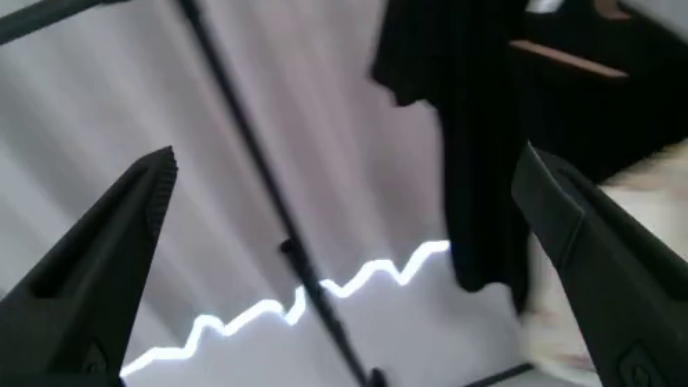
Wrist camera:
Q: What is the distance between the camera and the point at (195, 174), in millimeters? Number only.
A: 1144
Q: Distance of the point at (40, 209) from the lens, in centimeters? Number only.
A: 106.3
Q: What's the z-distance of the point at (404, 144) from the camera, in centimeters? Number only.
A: 123.4
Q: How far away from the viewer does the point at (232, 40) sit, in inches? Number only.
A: 37.7
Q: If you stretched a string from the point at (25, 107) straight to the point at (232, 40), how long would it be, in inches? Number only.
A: 18.9
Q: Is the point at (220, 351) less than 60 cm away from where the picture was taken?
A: No
